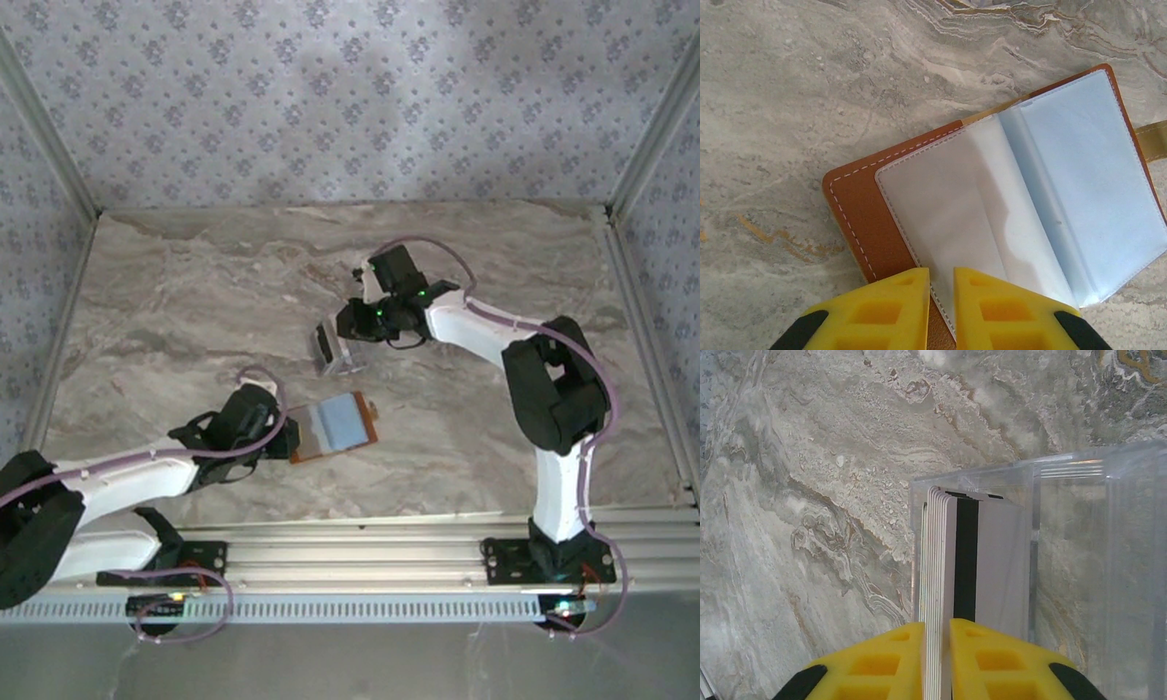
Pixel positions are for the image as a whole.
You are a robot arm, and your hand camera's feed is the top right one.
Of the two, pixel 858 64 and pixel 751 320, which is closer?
pixel 751 320

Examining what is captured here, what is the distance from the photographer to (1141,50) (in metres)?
0.18

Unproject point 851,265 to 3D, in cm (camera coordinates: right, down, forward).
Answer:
(-3.0, 3.1, 9.9)

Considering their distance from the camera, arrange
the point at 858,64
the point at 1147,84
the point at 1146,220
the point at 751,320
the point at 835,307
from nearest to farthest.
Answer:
the point at 835,307 < the point at 751,320 < the point at 858,64 < the point at 1146,220 < the point at 1147,84

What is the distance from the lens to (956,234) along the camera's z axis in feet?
0.35

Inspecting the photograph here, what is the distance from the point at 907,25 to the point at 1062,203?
0.10 m

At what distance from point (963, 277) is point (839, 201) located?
0.05 metres

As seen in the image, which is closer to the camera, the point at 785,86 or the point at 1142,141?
the point at 785,86

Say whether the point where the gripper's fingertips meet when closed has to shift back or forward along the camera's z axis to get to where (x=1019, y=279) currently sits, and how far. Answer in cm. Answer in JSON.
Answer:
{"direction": "forward", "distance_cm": 1.9}

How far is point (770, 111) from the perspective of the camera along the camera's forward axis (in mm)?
93

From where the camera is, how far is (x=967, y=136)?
0.366 ft

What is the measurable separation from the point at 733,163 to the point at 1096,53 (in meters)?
0.18

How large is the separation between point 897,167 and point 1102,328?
0.13 m

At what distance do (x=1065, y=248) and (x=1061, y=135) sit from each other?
50 millimetres

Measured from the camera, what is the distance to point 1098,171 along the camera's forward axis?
0.13 m

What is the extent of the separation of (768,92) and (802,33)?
0.081 ft

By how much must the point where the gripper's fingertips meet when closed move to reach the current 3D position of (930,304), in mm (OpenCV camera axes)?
(-4, 11, 10)

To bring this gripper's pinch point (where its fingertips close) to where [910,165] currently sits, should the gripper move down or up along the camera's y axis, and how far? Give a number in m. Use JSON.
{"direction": "up", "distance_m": 0.038}

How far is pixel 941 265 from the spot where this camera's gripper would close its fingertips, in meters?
0.01

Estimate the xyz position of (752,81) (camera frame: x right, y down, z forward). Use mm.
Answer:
(-60, -31, 92)

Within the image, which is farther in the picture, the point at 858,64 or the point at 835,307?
the point at 858,64

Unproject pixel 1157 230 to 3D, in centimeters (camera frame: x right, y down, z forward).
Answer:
(11.0, 2.8, 14.2)

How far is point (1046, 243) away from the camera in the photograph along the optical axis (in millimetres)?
119

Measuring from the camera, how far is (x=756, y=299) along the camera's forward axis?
0.09 m

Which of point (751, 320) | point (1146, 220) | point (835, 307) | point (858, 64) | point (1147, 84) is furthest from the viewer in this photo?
point (1147, 84)

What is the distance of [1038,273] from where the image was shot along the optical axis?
0.12 m

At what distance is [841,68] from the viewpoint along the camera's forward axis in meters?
0.10
